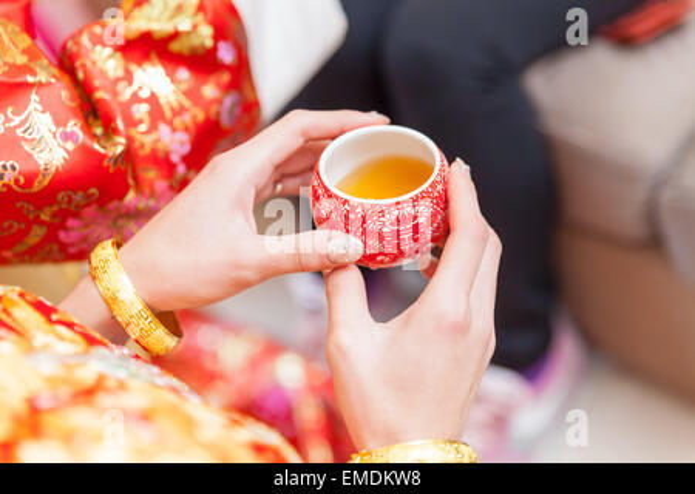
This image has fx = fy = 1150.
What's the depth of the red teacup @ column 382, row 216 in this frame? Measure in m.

0.582

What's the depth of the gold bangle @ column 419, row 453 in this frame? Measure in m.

0.560

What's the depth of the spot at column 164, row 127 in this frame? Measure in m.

0.684

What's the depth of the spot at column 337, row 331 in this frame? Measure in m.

0.588

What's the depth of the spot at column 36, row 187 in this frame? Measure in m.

0.656

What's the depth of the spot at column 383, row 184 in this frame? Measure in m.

0.624

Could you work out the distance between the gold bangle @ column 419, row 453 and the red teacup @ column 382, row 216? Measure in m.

0.119

